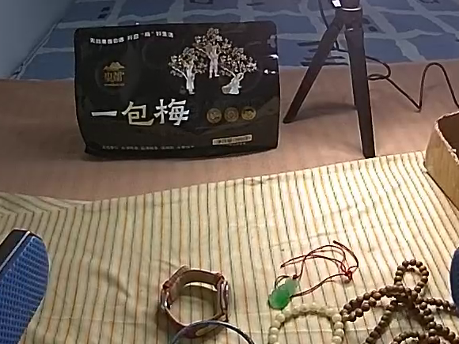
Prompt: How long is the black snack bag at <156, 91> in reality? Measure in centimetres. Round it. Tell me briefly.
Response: At its longest, the black snack bag at <156, 91> measures roughly 24cm.

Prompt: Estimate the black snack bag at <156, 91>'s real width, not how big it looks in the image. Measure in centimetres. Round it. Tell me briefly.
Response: The black snack bag at <156, 91> has a width of 15cm.

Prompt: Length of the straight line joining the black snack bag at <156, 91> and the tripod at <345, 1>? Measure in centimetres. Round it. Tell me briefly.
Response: The straight-line distance between the black snack bag at <156, 91> and the tripod at <345, 1> is 24cm.

